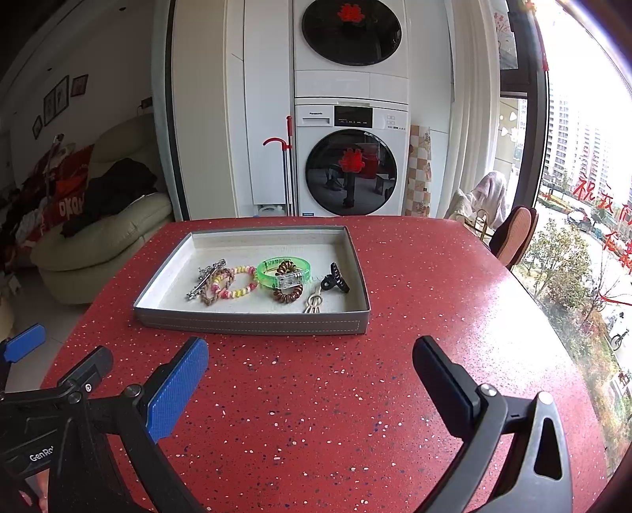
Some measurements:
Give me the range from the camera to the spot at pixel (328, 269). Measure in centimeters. roughly 36.5 centimeters
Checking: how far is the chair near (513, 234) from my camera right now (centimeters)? roughly 59.9 centimeters
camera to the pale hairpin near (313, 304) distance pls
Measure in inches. roughly 11.8 inches
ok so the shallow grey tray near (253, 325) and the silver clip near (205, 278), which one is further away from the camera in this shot the silver clip
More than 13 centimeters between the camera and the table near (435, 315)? yes
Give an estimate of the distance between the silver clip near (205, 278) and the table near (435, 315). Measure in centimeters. roughly 32.5 centimeters
